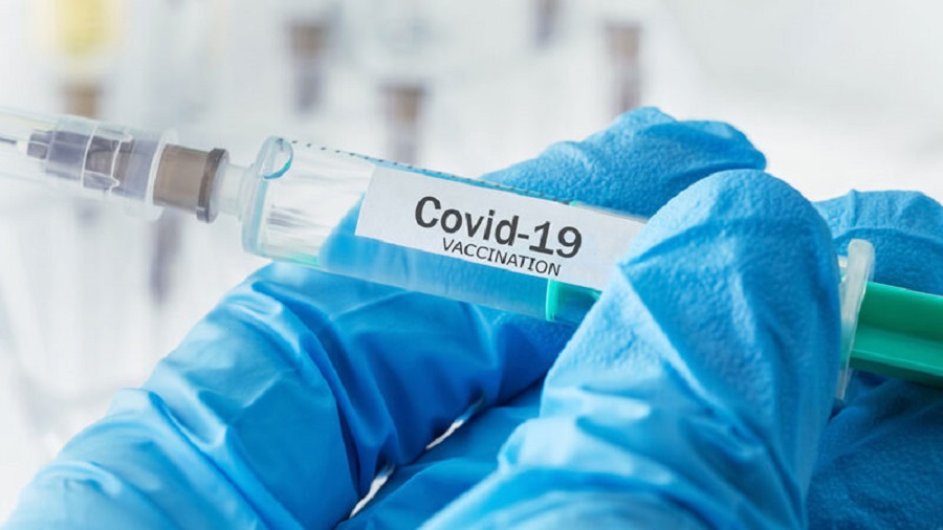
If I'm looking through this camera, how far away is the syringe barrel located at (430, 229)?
The camera sees the syringe barrel located at (430, 229) at a depth of 0.161m.
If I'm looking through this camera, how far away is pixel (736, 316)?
The camera sees pixel (736, 316) at a depth of 0.135m.
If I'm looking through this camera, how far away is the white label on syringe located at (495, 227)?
The camera sees the white label on syringe located at (495, 227) at a depth of 0.160m.
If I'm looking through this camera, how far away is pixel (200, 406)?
The camera sees pixel (200, 406) at a depth of 0.156m.
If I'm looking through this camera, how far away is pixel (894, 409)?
The camera sees pixel (894, 409) at a depth of 0.159m.
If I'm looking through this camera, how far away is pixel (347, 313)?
The camera sees pixel (347, 313) at a depth of 0.168m.
